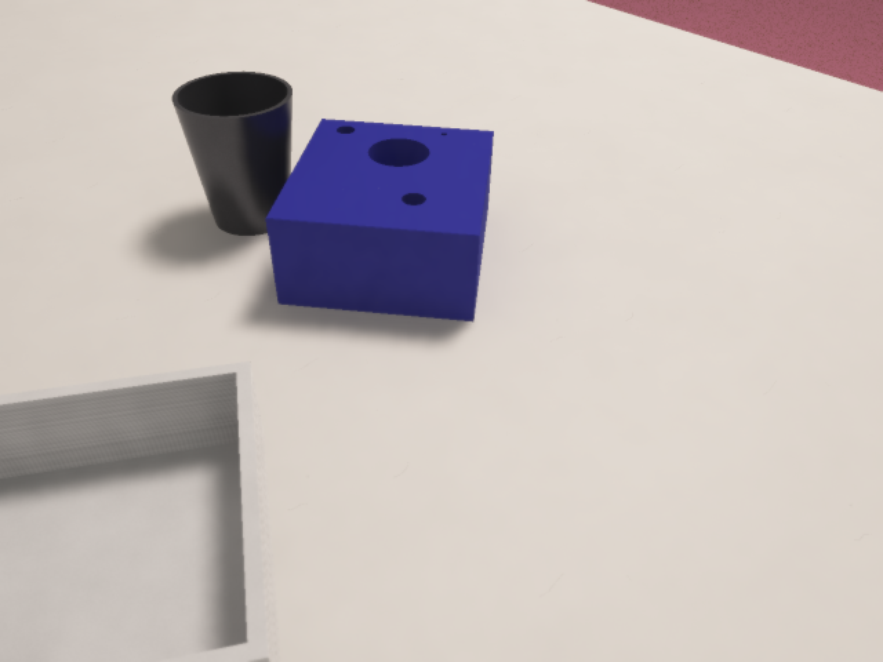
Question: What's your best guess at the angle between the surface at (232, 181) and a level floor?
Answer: 83 degrees.

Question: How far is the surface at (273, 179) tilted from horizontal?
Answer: 83 degrees.

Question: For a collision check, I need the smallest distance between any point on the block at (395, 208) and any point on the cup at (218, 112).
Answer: 0.5 inches.

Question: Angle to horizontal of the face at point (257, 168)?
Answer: 83 degrees.

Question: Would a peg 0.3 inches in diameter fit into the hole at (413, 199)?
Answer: Yes.

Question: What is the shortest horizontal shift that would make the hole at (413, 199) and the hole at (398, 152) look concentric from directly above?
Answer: 2.3 inches.

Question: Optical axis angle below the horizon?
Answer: 40 degrees.

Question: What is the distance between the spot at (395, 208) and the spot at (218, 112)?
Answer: 6.5 inches.

